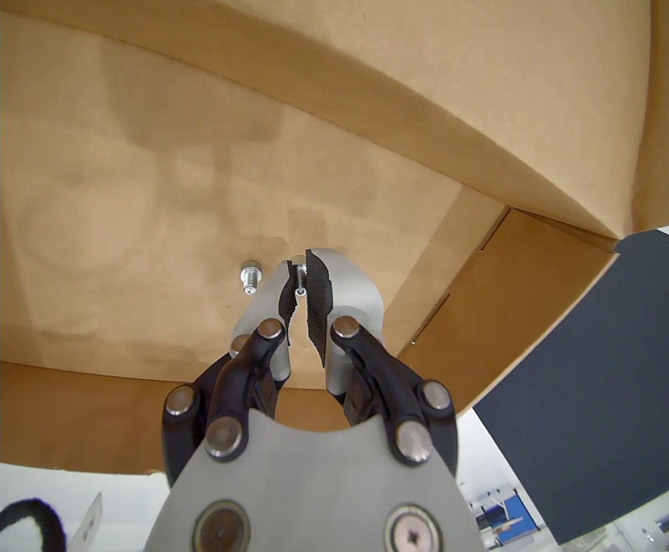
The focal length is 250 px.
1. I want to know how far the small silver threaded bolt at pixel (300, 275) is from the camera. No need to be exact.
13cm
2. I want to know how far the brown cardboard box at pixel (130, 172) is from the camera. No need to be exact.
11cm
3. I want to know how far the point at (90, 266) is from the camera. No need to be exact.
13cm
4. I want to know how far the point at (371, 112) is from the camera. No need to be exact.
8cm
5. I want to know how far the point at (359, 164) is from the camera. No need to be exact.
13cm
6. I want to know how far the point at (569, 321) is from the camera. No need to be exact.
34cm
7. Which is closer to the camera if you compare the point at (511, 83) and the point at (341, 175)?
the point at (511, 83)
